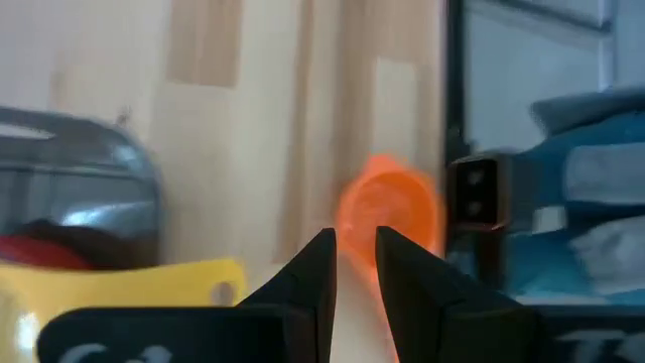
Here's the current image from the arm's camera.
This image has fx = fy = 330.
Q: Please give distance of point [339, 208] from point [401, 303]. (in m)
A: around 0.127 m
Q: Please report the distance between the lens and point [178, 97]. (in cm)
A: around 18.3 cm
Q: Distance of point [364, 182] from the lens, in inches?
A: around 7.4 in
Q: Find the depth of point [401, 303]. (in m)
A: around 0.079 m
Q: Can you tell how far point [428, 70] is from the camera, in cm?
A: around 23.5 cm
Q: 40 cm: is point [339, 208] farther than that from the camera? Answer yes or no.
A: no
